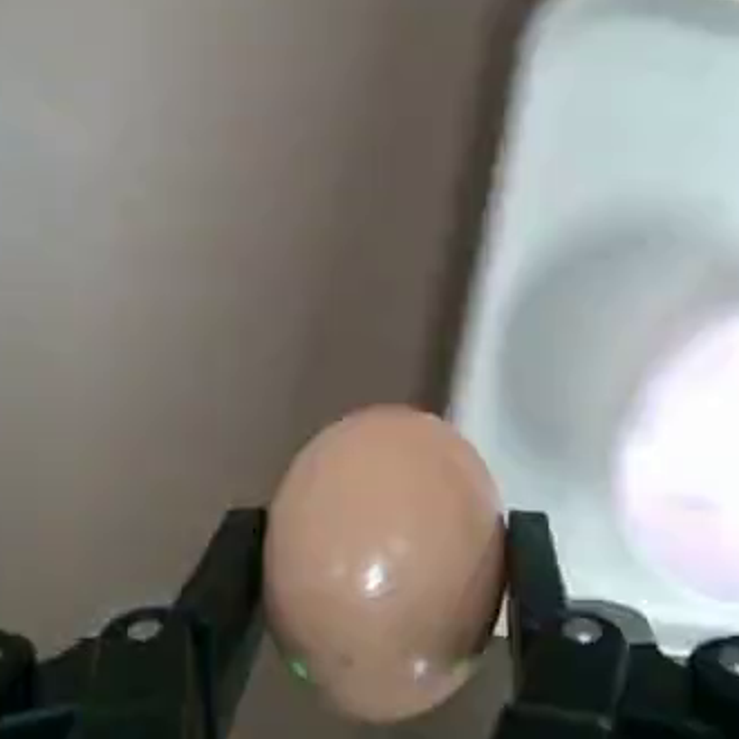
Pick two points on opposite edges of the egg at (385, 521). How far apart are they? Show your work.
Physical size ≈ 5.1 cm
Edge pixels: (385, 406), (385, 722)
Size in the image = 722 − 406 = 316 px
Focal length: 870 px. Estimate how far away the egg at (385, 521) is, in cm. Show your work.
Distance = focal length × physical size / size in the image = 870 × 5.1 / 316 = 14.0 cm
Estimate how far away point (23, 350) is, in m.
0.33
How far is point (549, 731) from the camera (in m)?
0.08
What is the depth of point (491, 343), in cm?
33.7
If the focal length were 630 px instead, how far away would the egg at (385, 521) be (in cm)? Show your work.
Distance = focal length × physical size / size in the image = 630 × 5.1 / 316 = 10.2 cm
